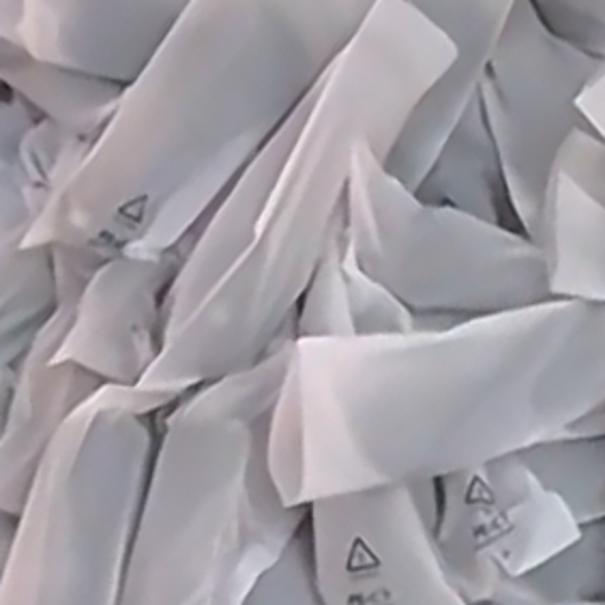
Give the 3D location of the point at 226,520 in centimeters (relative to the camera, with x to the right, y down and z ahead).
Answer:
(-2.5, 7.1, 40.3)

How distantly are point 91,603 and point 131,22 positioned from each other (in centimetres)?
21.3

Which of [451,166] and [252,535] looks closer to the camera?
[252,535]

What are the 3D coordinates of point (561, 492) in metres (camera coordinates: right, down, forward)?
(0.089, 0.065, 0.426)

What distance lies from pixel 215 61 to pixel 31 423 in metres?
0.145

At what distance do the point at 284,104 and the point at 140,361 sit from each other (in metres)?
0.110

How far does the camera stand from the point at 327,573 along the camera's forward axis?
0.413 m

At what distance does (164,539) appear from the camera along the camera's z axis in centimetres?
40.5

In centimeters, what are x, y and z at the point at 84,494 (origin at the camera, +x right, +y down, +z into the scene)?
(-7.2, 6.3, 40.7)

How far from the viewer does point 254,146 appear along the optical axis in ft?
1.492

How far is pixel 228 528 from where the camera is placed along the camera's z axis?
403mm

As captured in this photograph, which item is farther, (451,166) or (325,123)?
(451,166)

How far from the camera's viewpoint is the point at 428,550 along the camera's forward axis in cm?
40.7

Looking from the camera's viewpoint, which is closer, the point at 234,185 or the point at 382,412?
the point at 382,412

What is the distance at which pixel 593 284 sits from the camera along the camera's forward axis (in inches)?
16.76

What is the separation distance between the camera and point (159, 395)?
1.392 feet

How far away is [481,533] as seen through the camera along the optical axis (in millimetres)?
402

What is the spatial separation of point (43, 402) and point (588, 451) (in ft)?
0.625

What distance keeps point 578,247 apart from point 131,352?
155mm

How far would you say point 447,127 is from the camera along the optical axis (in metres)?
0.475

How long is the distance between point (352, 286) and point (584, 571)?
127mm
